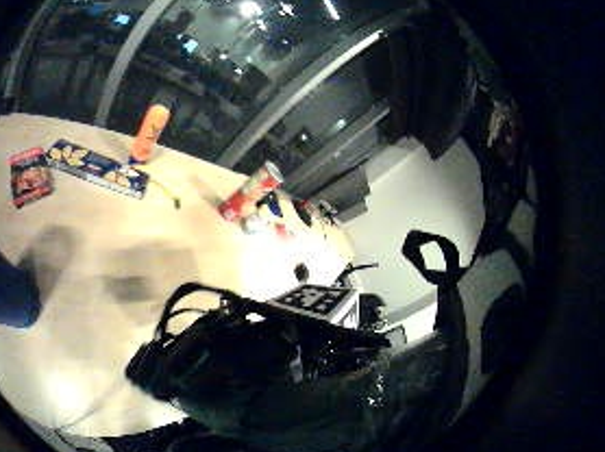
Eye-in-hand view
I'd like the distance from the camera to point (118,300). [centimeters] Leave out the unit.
16.7

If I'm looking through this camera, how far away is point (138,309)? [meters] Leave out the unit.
0.196

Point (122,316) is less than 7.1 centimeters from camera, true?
No.

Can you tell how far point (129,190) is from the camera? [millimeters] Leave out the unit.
247

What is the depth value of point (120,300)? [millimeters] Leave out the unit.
171

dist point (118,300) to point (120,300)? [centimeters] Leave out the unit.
0.4

